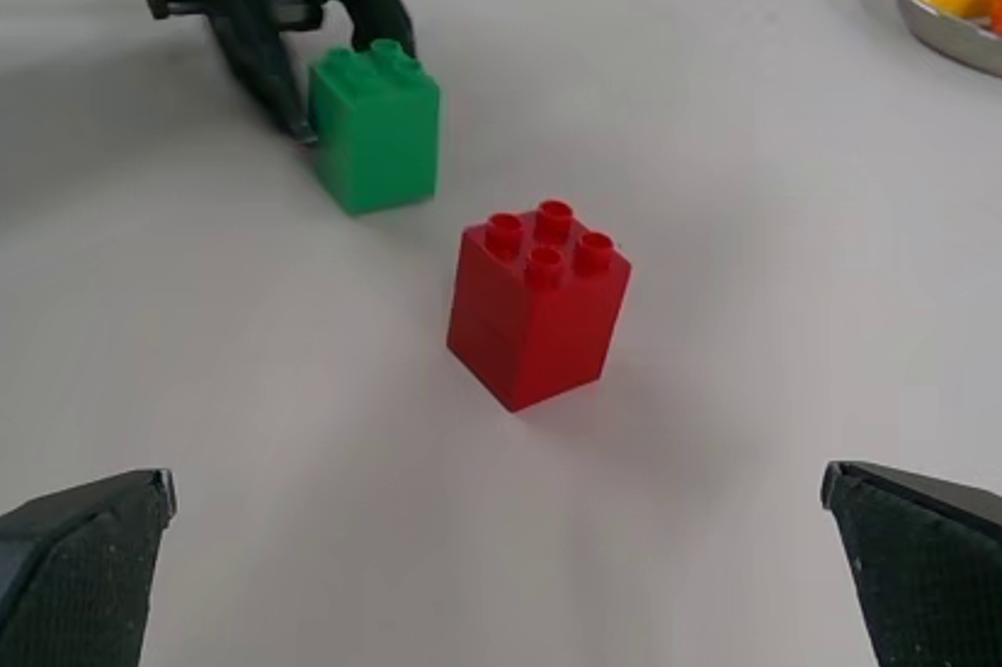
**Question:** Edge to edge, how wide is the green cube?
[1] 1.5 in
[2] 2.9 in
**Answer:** [1]

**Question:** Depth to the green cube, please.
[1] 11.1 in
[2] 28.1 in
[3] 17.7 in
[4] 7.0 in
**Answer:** [1]

